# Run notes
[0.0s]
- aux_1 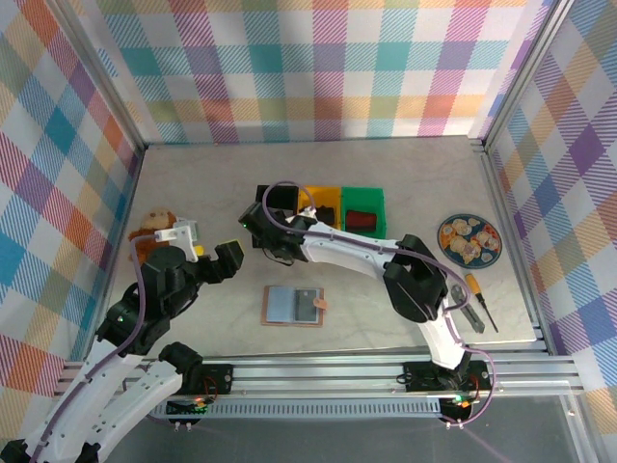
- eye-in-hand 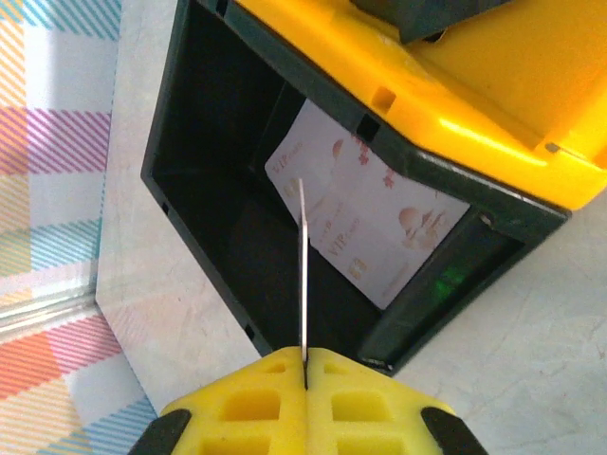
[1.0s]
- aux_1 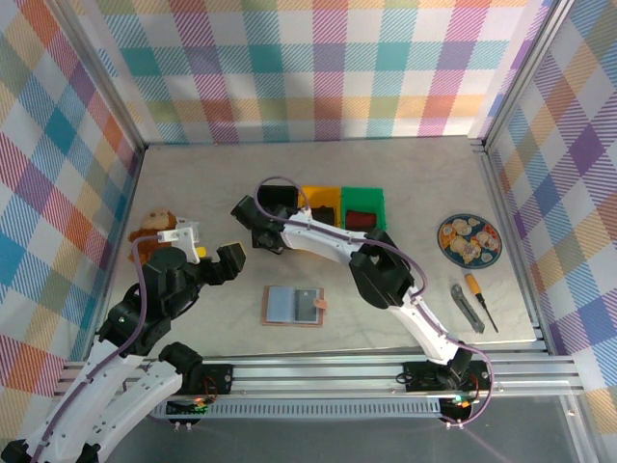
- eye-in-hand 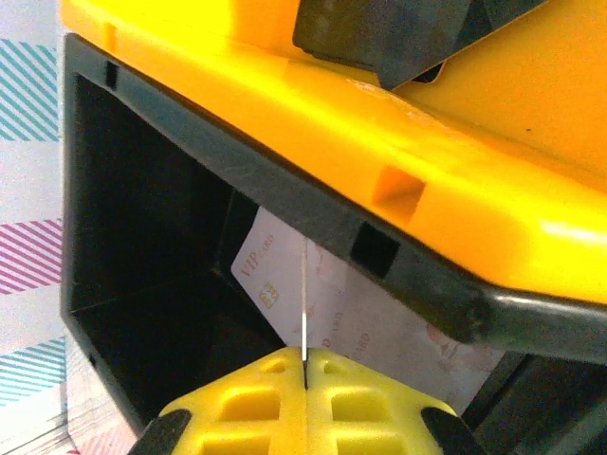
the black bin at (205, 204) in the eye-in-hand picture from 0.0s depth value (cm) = 22
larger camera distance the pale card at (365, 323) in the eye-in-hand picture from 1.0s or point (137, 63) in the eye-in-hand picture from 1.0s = pale card at (365, 323) in the eye-in-hand picture from 1.0s
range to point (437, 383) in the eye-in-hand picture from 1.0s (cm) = 13
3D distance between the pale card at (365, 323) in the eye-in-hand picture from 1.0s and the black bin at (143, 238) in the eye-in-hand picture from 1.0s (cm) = 10
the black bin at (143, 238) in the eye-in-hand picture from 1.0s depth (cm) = 16
